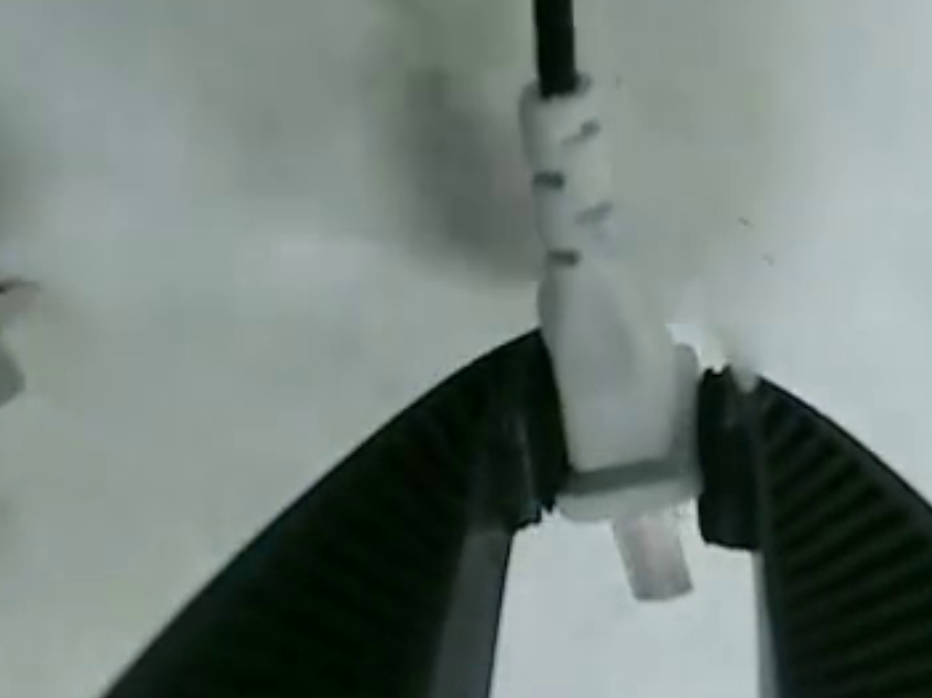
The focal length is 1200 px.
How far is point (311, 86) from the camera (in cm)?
12.3
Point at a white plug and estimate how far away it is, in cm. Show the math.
Pixel: (625, 378)
Opposite edges: (548, 347), (669, 334)
Span in pixels = sqrt((669 - 548)^2 + (347 - 334)^2) = 122 px
Actual span: about 1.2 cm
Distance from the camera = focal length * actual span / span in pixels = 1200 * 1.2 / 122 = 11.8 cm
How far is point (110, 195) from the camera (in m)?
0.127
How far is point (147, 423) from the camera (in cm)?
13.8
